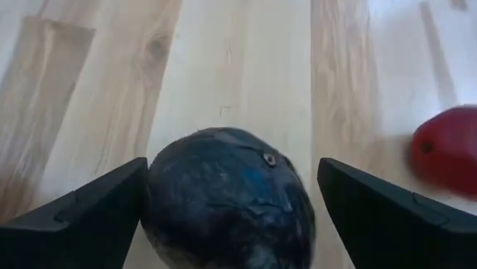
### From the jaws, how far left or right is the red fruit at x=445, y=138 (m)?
0.103 to the right

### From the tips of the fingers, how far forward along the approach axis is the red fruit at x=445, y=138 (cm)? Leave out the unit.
2.4

